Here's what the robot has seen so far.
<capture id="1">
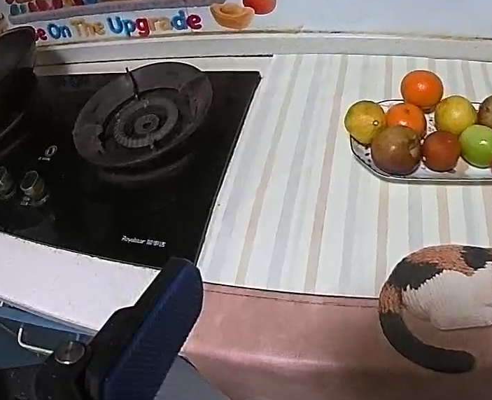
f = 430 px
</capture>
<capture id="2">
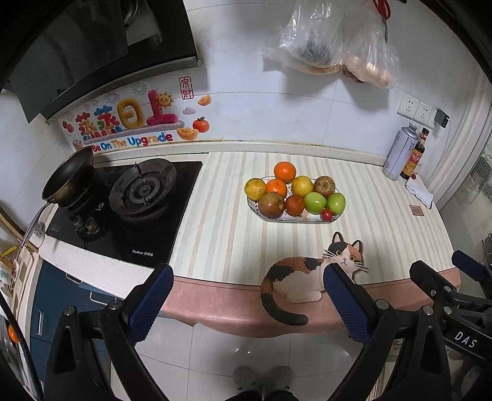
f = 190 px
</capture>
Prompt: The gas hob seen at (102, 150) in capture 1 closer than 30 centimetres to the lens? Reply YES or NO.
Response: NO

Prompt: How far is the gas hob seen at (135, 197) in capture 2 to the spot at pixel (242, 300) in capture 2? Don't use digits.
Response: Forty-five centimetres

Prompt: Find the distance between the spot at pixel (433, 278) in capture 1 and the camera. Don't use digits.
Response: Forty-six centimetres

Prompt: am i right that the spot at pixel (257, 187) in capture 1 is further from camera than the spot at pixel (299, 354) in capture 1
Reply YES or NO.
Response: YES

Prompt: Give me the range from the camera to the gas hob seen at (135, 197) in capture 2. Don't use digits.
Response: Fifty-three centimetres

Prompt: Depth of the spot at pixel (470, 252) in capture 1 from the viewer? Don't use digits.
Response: Forty-seven centimetres

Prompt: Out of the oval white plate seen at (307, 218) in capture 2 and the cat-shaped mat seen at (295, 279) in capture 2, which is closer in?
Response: The cat-shaped mat

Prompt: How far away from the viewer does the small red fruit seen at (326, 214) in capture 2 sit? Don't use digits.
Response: Forty-five centimetres

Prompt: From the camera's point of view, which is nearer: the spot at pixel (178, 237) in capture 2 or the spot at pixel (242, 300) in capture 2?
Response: The spot at pixel (242, 300) in capture 2

